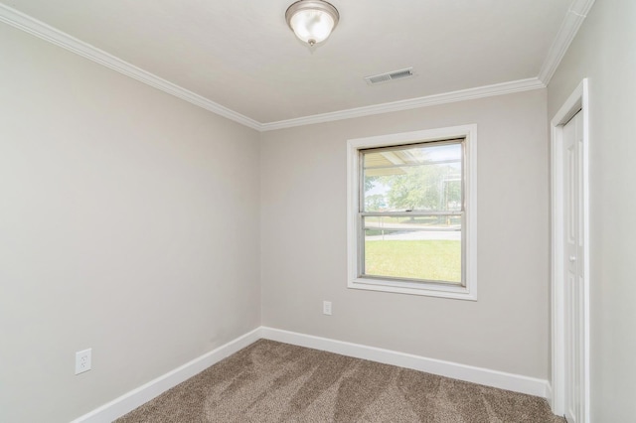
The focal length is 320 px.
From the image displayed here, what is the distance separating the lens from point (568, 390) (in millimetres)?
2129

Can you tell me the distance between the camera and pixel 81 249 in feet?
6.64

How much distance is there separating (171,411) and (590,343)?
2.59m

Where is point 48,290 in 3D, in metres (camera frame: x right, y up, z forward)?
(-1.58, -0.46, 1.87)

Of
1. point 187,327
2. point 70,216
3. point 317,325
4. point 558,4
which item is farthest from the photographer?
point 317,325

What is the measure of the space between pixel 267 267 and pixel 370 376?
1.57m

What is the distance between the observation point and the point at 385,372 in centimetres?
283

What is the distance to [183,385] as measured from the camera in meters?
2.61

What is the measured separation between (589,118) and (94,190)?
2.86 m

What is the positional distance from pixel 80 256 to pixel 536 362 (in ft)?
11.0

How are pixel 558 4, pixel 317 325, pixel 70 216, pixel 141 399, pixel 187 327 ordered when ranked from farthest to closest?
pixel 317 325, pixel 187 327, pixel 141 399, pixel 70 216, pixel 558 4

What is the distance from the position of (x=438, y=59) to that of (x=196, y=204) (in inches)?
88.9

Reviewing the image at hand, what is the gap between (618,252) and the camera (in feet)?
4.25

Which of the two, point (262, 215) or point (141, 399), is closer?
point (141, 399)

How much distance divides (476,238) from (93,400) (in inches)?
119

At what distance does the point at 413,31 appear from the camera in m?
1.85

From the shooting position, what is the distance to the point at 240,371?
2.84m

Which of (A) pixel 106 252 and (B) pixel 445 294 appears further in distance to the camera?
(B) pixel 445 294

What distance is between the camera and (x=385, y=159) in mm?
3234

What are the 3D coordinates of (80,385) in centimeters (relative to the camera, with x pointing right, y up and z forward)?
(-149, -110, 201)

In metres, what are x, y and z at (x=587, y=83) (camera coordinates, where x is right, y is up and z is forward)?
(1.34, 0.63, 1.58)

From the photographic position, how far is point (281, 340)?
3521mm

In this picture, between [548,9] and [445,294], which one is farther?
[445,294]
